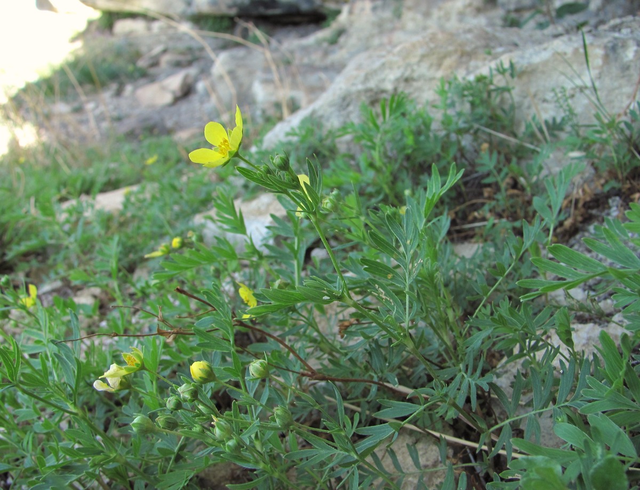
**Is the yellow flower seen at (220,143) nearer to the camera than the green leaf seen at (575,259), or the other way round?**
The green leaf

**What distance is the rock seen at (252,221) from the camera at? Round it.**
19 in

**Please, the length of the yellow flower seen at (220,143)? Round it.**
1 in

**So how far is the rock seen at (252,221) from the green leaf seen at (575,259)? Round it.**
12 in

